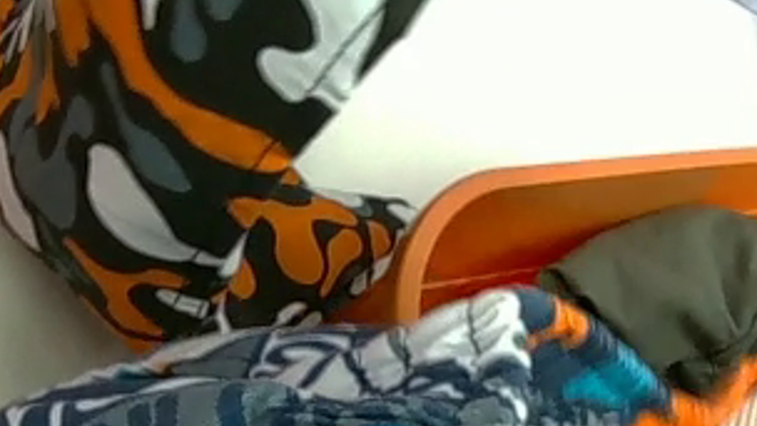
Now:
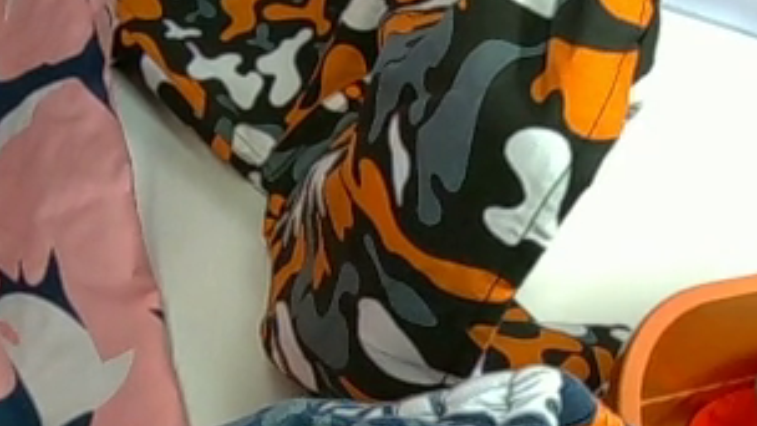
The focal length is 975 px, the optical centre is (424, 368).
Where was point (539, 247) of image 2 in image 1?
[328, 109]
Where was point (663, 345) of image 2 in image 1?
[451, 229]
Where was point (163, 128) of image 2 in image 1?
out of view
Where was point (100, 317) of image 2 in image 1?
out of view
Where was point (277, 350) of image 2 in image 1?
out of view
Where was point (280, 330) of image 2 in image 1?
out of view
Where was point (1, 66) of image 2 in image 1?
out of view
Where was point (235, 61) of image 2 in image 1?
out of view
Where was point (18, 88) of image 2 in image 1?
out of view
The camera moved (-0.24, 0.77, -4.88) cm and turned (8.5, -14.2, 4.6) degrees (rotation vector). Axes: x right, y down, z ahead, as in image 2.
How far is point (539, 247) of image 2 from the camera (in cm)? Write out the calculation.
Same point in image 1: (328, 109)
Lens distortion: small
Corrected for the turn = (328, 109) rotated by (-8.5, 14.2, -4.6) degrees = (556, 257)
Disparity in x = 556 - 539 = 17 px
Pixels from centre = 556 - 424 = 132 px
Depth = (focal length · move right - pixels from centre · move ahead) / disparity = (975 · (-0.24) - 132 · (-4.88)) / 17 = (-234 - (-644.16)) / 17 = 410.16 / 17 = 24.1 cm
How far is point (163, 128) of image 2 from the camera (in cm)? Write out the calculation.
Same point in image 1: out of view, so can't triangulate
Estimated depth ≈ 54.9 cm
